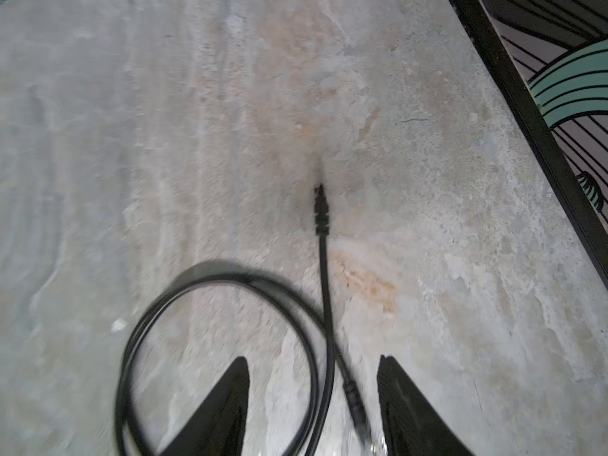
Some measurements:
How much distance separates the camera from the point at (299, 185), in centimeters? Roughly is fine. approx. 19 centimeters
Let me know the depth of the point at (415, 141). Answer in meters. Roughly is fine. approx. 0.19 meters
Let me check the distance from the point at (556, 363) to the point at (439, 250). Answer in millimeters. approx. 104 millimeters
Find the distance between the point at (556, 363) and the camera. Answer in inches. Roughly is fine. approx. 7 inches
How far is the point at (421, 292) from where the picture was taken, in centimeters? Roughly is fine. approx. 18 centimeters
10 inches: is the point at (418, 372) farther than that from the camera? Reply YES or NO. NO
